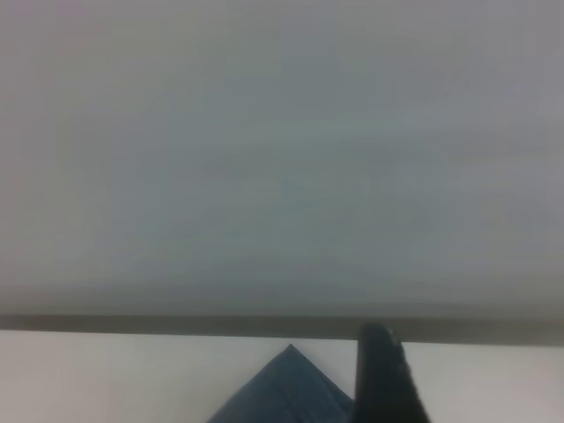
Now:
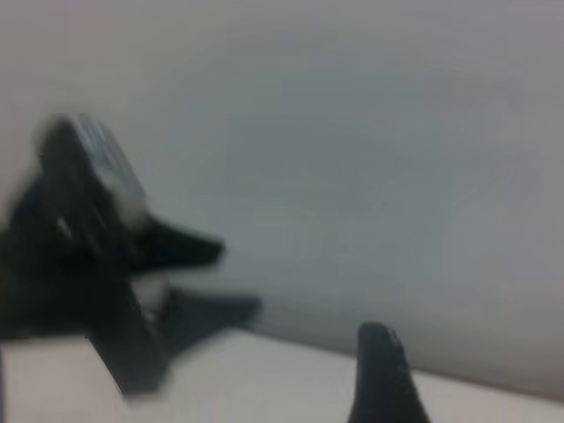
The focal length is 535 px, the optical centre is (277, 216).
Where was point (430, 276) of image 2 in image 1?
[289, 224]
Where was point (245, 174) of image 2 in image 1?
[15, 145]
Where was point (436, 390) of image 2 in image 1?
[324, 349]
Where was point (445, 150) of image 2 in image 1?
[255, 70]
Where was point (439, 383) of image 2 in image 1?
[326, 340]
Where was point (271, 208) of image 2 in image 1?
[70, 180]
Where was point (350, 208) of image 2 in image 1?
[166, 164]
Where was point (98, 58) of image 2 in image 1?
out of view
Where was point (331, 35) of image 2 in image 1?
out of view
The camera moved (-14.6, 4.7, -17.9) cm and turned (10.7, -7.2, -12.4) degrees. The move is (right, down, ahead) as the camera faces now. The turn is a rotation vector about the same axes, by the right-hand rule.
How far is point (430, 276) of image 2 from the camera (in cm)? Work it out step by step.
Match in image 1: (289, 224)
Lens distortion: small
Corrected for the turn = (289, 224) rotated by (-10.7, 7.2, 12.4) degrees = (344, 335)
Disparity in x = 344 - 430 = -86 px
Pixels from centre = 344 - 277 = 67 px
Depth = (focal length · move right - pixels from centre · move ahead) / disparity = (535 · (-14.6) - 67 · (-17.9)) / (-86) = (-7811 - (-1199.3)) / (-86) = -6611.7 / (-86) = 76.9 cm
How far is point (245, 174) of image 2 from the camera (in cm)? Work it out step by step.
Match in image 1: (15, 145)
Lens distortion: small
Corrected for the turn = (15, 145) rotated by (-10.7, 7.2, 12.4) degrees = (106, 202)
Disparity in x = 106 - 245 = -139 px
Pixels from centre = 106 - 277 = -171 px
Depth = (focal length · move right - pixels from centre · move ahead) / disparity = (535 · (-14.6) - (-171) · (-17.9)) / (-139) = (-7811 - 3060.9) / (-139) = -10871.9 / (-139) = 78.2 cm
